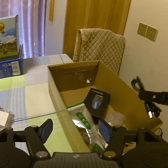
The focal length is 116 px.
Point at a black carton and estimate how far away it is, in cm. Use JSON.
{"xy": [97, 103], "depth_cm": 38.8}
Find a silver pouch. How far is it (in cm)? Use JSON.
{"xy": [83, 117], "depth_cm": 31.9}
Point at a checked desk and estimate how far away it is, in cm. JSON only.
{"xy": [17, 95], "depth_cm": 43.6}
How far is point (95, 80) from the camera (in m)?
0.518
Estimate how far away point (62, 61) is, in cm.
68.8
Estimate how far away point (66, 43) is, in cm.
72.6
